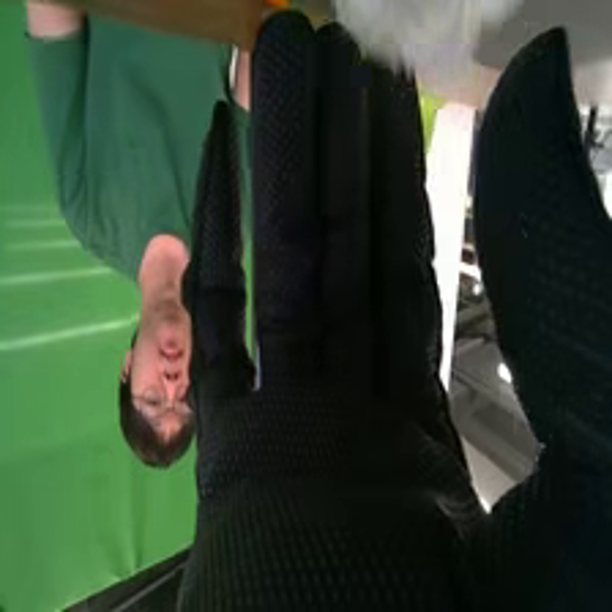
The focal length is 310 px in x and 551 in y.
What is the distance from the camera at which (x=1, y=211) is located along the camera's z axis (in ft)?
2.77

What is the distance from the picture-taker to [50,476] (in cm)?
98.8

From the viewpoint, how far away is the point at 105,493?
3.574ft

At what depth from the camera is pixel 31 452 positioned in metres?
0.95

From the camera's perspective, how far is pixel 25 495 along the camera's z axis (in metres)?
0.96

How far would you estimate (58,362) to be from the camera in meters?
0.94

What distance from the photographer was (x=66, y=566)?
1065 mm
